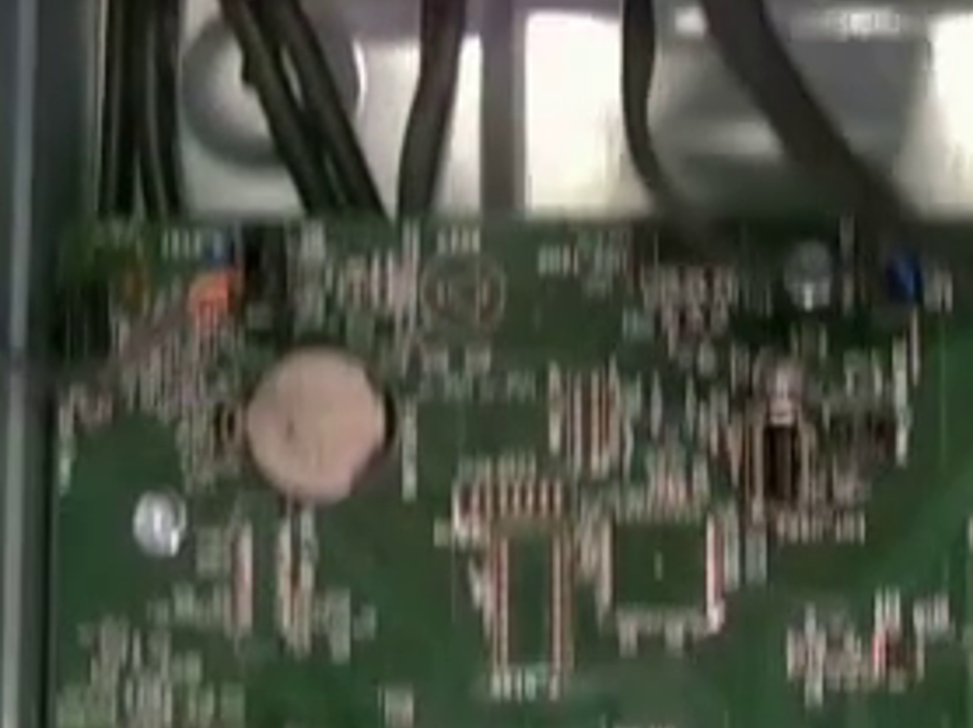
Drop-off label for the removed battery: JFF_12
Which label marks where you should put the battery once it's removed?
The battery should go to the place labelled JFF_12.
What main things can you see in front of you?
circuit board, coin battery, dark cables, screws
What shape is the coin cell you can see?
round, like a disc
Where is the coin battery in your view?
The coin battery is on the green circuit board.
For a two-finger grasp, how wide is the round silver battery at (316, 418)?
20 mm
